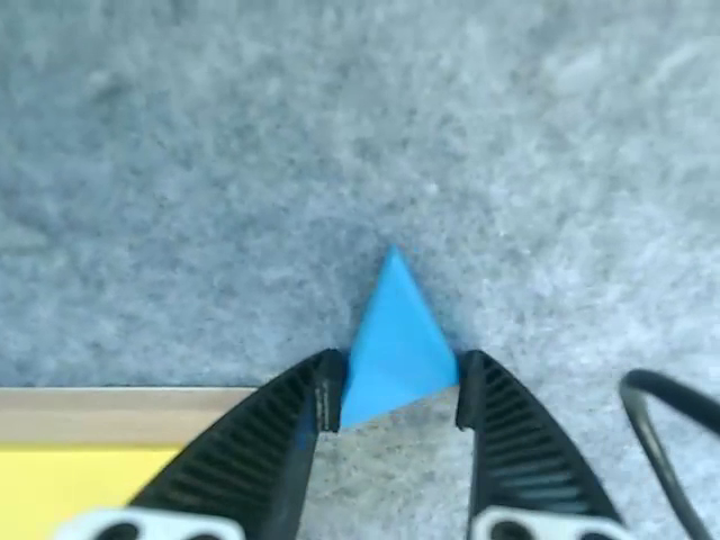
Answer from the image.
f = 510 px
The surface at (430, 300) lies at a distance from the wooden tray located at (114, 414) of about 7.7 cm.
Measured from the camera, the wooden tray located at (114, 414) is 11.7 cm away.
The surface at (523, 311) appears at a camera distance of 11.4 cm.
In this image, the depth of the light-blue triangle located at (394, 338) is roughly 10.9 cm.
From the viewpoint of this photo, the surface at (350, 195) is 10.3 cm away.
